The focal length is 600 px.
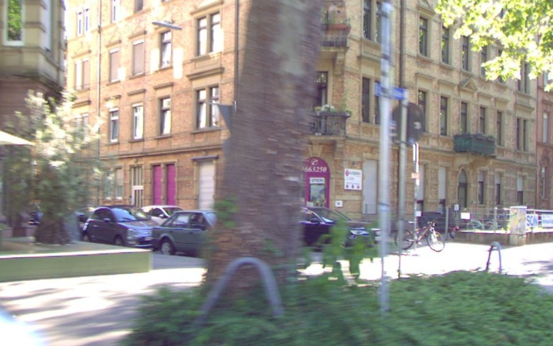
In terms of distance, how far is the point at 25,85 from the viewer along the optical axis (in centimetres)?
1512

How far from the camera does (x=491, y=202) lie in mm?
36458

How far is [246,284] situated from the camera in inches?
188

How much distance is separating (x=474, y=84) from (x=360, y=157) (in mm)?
11004

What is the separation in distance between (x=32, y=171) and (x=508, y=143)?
108 feet

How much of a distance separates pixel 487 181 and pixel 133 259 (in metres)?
29.5

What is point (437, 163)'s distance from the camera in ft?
105

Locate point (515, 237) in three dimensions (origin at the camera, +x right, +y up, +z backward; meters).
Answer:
(8.67, -2.33, -23.34)

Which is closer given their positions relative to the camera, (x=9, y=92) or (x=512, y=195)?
(x=9, y=92)

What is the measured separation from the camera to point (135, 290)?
29.2ft

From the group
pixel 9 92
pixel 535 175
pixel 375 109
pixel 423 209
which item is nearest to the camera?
pixel 9 92

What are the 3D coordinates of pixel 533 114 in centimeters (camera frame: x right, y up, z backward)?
(1650, 360, -4191)

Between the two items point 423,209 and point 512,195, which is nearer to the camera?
point 423,209

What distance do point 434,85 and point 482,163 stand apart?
19.4ft

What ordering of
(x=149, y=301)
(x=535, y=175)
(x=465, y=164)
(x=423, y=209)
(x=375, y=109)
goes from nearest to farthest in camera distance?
(x=149, y=301) < (x=423, y=209) < (x=375, y=109) < (x=465, y=164) < (x=535, y=175)

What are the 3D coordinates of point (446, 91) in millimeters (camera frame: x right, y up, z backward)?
(8650, 3962, -32756)

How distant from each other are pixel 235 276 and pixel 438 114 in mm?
28817

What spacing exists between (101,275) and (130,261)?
0.79 metres

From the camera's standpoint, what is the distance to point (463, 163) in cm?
3340

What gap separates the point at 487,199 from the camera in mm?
36482

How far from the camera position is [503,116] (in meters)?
38.4

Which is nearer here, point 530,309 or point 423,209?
point 530,309

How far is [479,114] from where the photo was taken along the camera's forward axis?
117 feet
